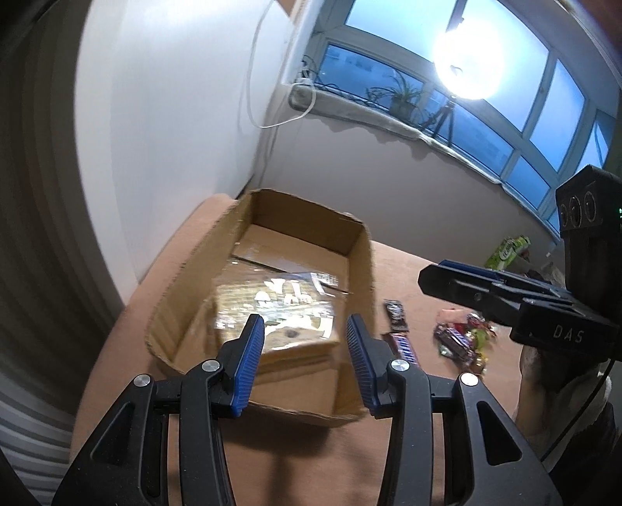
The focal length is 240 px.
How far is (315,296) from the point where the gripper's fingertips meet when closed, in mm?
102

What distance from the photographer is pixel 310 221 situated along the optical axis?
1.108 ft

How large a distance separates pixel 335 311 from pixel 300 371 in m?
0.091

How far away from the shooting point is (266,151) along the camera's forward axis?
0.720 metres

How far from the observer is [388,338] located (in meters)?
0.260

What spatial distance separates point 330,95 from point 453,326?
2.224 ft

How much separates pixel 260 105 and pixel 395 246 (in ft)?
2.348

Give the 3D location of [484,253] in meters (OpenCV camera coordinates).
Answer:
(0.836, -0.026, 0.895)

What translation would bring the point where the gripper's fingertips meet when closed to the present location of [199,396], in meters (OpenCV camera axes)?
(-0.033, 0.007, -0.072)

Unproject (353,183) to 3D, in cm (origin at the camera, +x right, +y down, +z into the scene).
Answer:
(15.8, -25.6, 77.4)

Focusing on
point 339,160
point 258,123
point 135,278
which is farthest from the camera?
point 339,160

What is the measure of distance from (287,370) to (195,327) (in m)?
0.098

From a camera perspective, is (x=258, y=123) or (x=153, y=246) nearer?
(x=153, y=246)

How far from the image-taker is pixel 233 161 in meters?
0.493

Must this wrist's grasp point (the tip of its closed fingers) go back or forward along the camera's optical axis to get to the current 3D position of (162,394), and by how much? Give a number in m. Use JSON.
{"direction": "back", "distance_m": 0.071}

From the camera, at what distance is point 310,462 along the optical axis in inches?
5.81

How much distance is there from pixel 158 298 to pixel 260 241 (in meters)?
0.157

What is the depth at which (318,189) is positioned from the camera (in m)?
0.802

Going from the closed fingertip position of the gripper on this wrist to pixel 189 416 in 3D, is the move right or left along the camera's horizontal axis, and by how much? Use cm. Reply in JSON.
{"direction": "left", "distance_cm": 3.3}

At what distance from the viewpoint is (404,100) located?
1006 millimetres

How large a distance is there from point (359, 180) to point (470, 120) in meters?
1.203

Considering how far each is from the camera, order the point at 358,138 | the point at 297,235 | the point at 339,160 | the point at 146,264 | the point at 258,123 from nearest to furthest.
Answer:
the point at 146,264 < the point at 297,235 < the point at 258,123 < the point at 358,138 < the point at 339,160

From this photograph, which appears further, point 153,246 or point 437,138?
point 437,138

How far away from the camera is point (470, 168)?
2.188 ft

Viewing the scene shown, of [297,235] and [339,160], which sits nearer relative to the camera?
[297,235]

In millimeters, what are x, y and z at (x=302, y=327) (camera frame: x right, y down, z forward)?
(-4, 62, 207)

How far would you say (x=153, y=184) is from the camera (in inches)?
8.49
